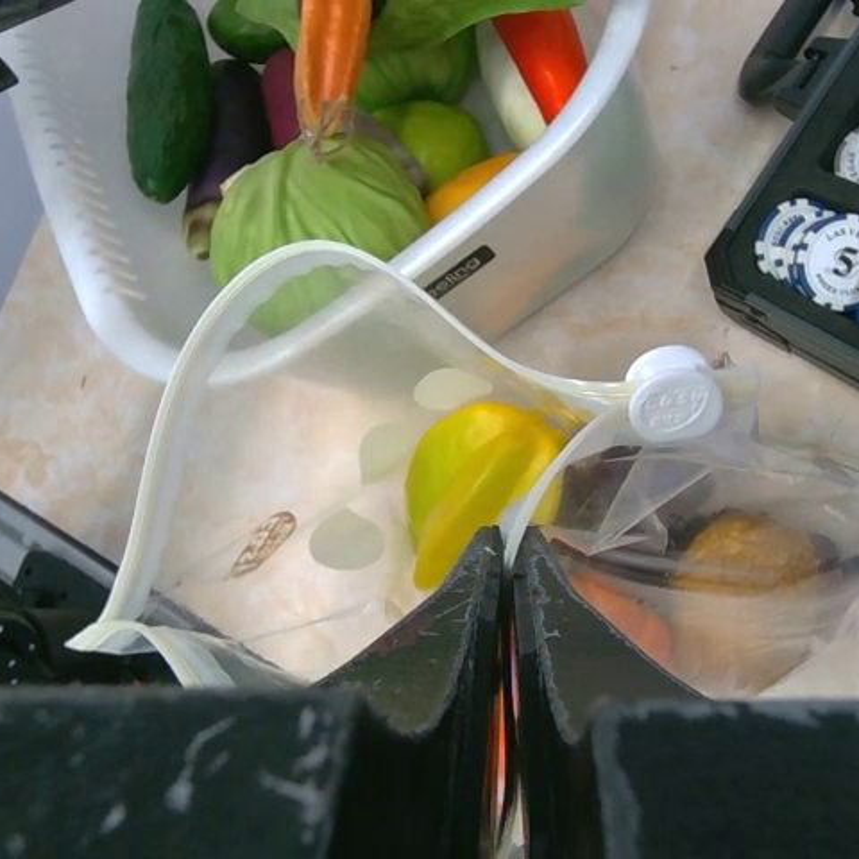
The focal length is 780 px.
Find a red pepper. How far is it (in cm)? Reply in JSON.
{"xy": [537, 34], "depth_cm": 35.2}
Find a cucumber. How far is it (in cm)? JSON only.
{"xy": [169, 49], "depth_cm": 44.3}
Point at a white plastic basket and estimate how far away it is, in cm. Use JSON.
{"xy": [553, 215], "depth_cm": 32.6}
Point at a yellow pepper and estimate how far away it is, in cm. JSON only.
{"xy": [484, 451], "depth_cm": 27.5}
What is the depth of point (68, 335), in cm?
56.3
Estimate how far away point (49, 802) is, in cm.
3.0
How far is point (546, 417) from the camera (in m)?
0.280
